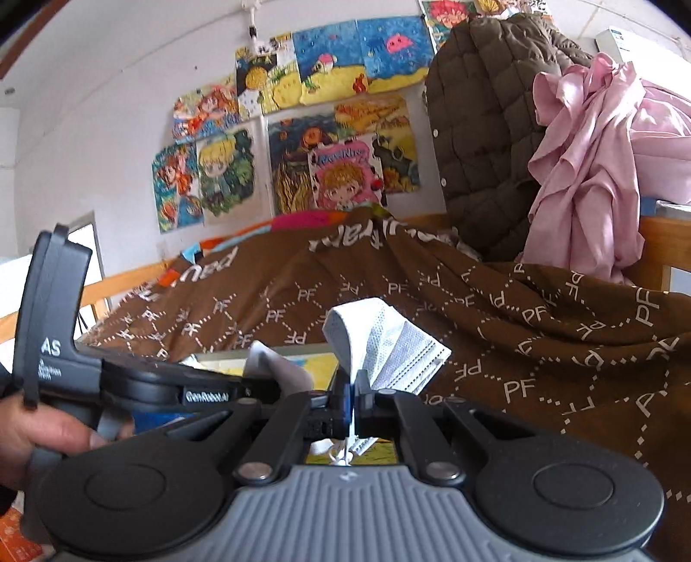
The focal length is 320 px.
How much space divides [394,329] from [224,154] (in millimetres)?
1220

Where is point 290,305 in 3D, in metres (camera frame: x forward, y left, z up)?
(0.581, 0.108, -0.010)

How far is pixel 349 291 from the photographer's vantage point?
56.4 cm

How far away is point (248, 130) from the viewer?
41.61 inches

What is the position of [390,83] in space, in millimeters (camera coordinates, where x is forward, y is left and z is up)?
(948, -146, 772)

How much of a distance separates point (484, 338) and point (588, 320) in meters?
0.124

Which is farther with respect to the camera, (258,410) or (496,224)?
(496,224)

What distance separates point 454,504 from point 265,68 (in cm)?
136.7

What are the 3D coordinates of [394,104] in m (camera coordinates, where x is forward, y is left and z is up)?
(0.976, -0.158, 0.690)

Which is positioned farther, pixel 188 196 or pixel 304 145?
pixel 188 196

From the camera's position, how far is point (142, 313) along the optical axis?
1.974ft

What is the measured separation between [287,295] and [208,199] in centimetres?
81.0

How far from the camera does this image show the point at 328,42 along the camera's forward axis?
0.931m

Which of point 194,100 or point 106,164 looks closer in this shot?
point 194,100

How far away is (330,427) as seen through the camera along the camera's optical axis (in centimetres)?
9.2

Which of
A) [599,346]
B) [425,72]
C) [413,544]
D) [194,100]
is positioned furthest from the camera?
[194,100]

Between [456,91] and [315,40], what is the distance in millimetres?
699

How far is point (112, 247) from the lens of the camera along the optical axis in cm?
126.2

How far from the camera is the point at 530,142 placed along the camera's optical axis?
462 mm

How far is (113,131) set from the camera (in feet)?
3.632

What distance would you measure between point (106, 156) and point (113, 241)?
1.464 feet

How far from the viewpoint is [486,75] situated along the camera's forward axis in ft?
1.770

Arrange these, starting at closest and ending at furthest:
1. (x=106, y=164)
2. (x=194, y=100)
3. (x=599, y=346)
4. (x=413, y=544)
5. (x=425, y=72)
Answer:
(x=413, y=544) < (x=599, y=346) < (x=425, y=72) < (x=194, y=100) < (x=106, y=164)
